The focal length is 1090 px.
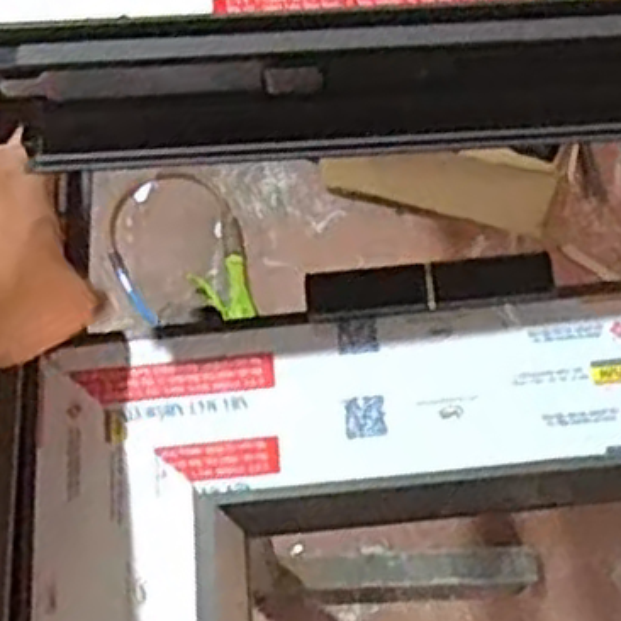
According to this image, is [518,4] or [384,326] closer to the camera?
[518,4]

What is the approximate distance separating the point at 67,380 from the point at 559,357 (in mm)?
215

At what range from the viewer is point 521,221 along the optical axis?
1464mm

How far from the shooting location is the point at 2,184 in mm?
440

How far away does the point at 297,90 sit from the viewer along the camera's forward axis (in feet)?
1.32

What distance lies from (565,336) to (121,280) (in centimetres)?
104.8

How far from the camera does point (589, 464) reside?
0.46 meters

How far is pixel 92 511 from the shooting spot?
0.47 metres

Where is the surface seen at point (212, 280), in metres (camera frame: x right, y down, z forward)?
(-0.130, -0.040, 1.464)

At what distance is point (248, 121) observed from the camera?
1.347ft

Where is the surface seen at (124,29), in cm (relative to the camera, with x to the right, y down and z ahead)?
(-6.7, -10.1, 38.8)

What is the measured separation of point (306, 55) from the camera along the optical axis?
398 mm

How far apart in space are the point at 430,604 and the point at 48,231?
0.98m

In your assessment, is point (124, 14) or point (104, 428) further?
point (104, 428)

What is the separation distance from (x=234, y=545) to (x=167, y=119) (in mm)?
180

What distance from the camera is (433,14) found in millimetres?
395

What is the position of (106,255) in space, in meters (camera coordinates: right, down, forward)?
(-0.270, -0.074, 1.450)

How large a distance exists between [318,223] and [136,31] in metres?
1.09

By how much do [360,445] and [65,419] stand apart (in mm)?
128

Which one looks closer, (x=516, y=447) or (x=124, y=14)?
(x=124, y=14)

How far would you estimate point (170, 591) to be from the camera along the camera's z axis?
45.5cm
